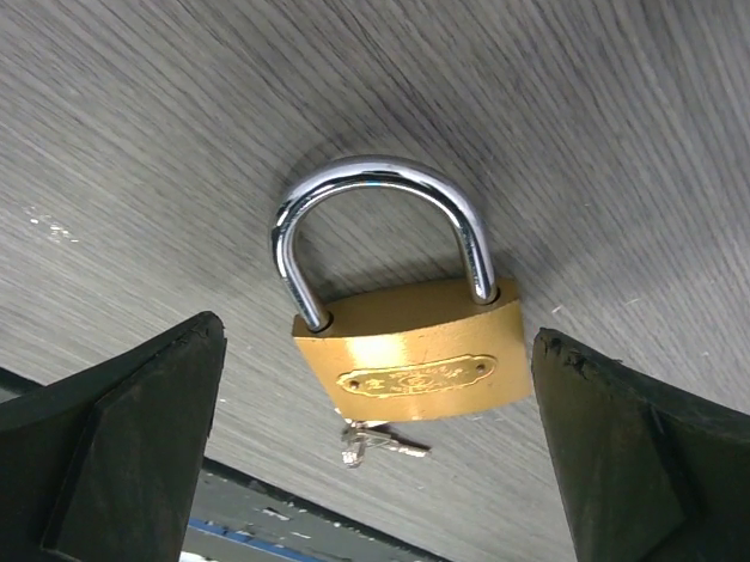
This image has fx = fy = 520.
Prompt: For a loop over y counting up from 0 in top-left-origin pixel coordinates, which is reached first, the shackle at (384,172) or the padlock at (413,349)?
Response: the shackle

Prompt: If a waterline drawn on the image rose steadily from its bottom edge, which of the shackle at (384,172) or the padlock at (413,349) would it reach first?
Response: the padlock

